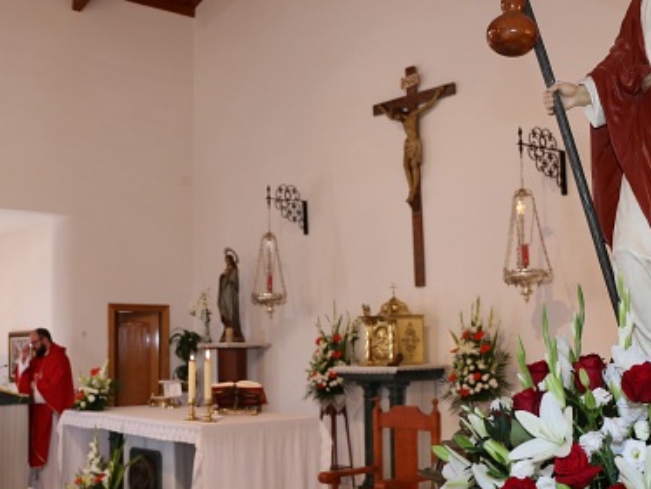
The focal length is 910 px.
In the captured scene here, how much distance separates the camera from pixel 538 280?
673 cm

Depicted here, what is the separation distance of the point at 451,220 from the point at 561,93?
553 cm

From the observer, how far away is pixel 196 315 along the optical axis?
11.1 meters

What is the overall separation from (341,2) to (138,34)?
310 centimetres

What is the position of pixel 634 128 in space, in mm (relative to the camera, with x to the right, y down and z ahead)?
(807, -303, 2348)

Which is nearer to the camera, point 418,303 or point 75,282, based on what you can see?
point 418,303

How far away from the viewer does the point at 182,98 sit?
458 inches

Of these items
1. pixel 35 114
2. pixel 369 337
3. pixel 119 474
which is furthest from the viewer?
pixel 35 114

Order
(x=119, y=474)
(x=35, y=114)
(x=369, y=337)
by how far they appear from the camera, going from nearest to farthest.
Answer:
(x=119, y=474)
(x=369, y=337)
(x=35, y=114)

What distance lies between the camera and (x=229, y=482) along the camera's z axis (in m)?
5.95

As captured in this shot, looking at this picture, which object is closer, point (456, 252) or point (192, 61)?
point (456, 252)

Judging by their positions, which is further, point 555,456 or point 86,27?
point 86,27

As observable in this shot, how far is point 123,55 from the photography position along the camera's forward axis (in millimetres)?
11197

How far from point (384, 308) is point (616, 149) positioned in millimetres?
5710

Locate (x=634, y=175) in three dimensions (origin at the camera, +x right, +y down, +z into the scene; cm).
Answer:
(79, -18, 231)

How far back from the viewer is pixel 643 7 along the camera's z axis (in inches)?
95.3

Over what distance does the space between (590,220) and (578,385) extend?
0.75m

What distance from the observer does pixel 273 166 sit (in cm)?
1018

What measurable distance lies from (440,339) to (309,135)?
289 centimetres

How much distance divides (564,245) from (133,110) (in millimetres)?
6112

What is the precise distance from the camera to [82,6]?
35.7 ft

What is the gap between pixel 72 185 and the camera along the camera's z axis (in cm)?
1062

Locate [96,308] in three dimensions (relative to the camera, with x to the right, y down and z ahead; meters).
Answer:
(-2.62, 0.74, 10.68)
